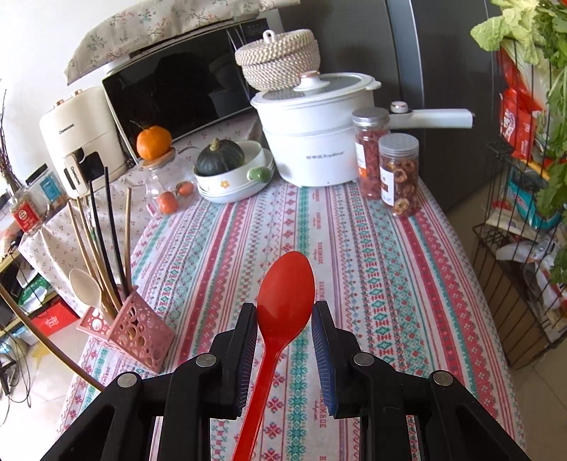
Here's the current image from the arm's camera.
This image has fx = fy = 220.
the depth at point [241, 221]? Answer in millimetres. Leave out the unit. 481
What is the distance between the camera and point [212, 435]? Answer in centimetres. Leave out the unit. 21.1
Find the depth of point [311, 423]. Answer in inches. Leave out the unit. 8.1
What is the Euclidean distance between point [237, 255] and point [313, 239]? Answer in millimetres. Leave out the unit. 123
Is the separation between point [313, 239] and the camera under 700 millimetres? yes
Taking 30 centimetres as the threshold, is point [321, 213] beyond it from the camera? yes
